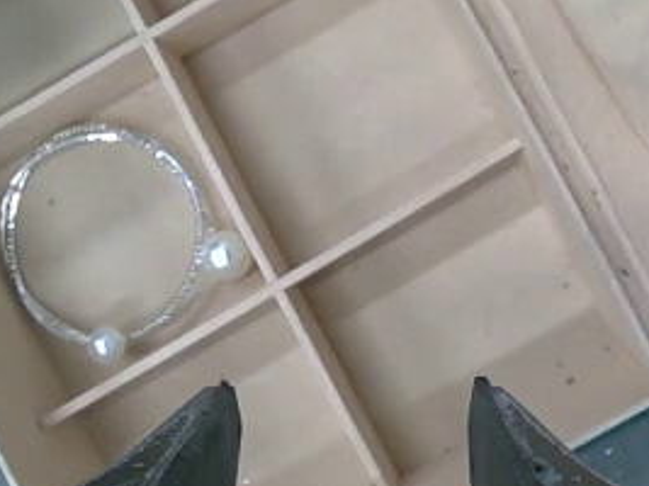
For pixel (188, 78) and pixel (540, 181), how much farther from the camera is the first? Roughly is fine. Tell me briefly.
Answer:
4 cm farther.
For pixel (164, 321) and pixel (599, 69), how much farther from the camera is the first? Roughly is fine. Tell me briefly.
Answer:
7 cm farther.
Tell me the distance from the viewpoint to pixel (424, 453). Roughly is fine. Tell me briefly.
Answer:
Roughly 30 cm.
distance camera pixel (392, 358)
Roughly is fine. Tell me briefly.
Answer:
It's roughly 30 cm from the lens.
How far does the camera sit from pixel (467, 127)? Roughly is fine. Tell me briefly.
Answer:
Roughly 29 cm from the viewpoint.
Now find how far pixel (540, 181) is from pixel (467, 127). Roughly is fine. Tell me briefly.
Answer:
About 5 cm apart.
